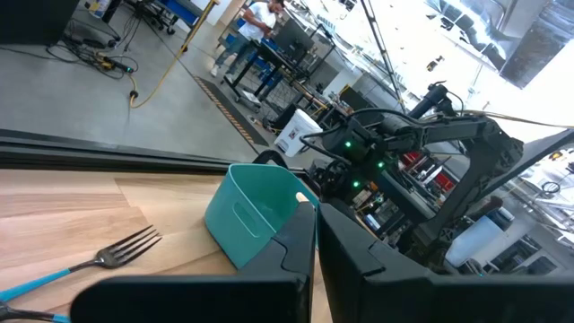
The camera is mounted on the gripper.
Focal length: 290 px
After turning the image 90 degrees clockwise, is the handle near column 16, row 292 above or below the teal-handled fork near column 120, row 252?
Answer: above
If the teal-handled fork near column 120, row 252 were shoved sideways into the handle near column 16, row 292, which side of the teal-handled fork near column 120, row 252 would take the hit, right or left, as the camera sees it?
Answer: left
